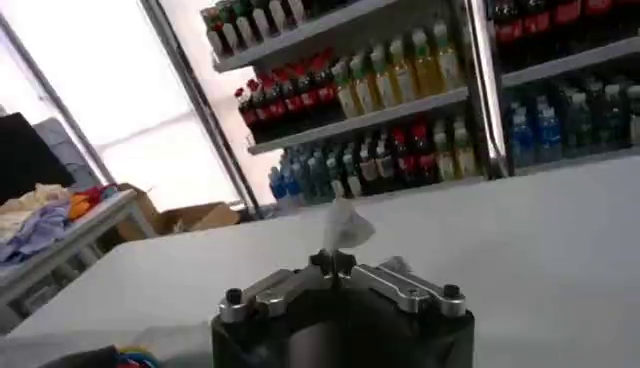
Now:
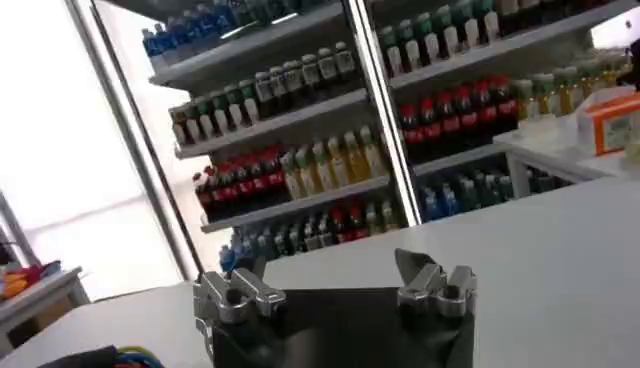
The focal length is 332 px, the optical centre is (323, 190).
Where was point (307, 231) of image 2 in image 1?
[363, 154]
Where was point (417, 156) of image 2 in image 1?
[509, 61]
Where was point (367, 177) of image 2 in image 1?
[439, 90]
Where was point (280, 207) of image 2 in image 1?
[332, 127]
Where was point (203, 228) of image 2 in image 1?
[250, 149]
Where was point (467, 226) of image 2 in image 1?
[625, 185]
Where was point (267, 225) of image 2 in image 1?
[318, 145]
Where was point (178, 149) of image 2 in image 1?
[216, 61]
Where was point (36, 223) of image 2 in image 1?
[102, 140]
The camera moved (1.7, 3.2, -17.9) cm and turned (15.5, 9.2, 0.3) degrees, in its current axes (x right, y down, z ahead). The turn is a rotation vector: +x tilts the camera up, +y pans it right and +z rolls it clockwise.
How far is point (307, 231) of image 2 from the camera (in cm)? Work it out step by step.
In image 1: (363, 154)
Lens distortion: small
With the camera's turn undone = (363, 154) rotated by (-15.5, -9.2, -0.3) degrees = (309, 245)
Disparity in y = 245 − 231 = 14 px
Pixels from centre = 245 − 190 = 55 px
Depth = (focal length × move down − pixels from centre × move ahead) ÷ disparity = (332 × 3.2 − 55 × (-17.9)) ÷ 14 = (1062.4 − (-984.5)) ÷ 14 = 2046.9 ÷ 14 = 146.2 cm
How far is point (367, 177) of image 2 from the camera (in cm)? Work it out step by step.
In image 1: (439, 90)
Lens distortion: small
With the camera's turn undone = (439, 90) rotated by (-15.5, -9.2, -0.3) degrees = (378, 184)
Disparity in x = 378 − 367 = 11 px
Pixels from centre = 378 − 323 = 55 px
Depth = (focal length × move right − pixels from centre × move ahead) ÷ disparity = (332 × 1.7 − 55 × (-17.9)) ÷ 11 = (564.4 − (-984.5)) ÷ 11 = 1548.9 ÷ 11 = 140.8 cm
